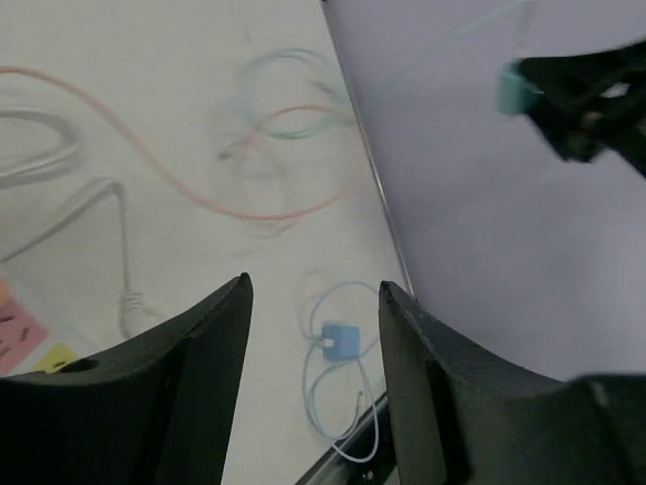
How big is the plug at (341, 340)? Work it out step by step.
Actual span ≈ 4.3 cm
Opposite edges: (341, 325), (341, 360)
Span in the image = 360 - 325 = 35 px
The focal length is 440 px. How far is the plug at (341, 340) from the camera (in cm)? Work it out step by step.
Distance = focal length × actual span / span in the image = 440 × 4.3 / 35 = 54.1 cm
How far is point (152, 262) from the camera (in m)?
0.380
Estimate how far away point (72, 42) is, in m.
0.368
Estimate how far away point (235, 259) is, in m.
0.462
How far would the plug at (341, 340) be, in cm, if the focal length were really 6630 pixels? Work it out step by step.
Distance = focal length × actual span / span in the image = 6630 × 4.3 / 35 = 814.5 cm
